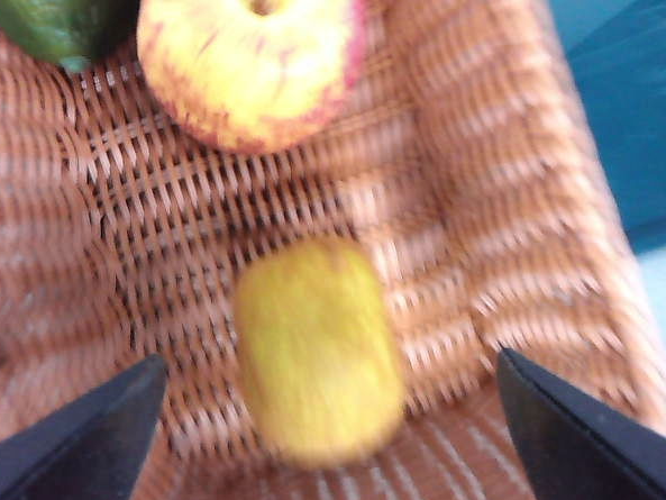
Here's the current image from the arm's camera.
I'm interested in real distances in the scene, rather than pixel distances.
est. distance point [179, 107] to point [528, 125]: 4.4 in
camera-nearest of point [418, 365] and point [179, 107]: Point [179, 107]
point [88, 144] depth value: 7.8 in
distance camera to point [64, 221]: 7.3 in
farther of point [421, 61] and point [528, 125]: Point [421, 61]
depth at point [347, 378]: 6.1 in
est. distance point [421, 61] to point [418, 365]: 4.7 in
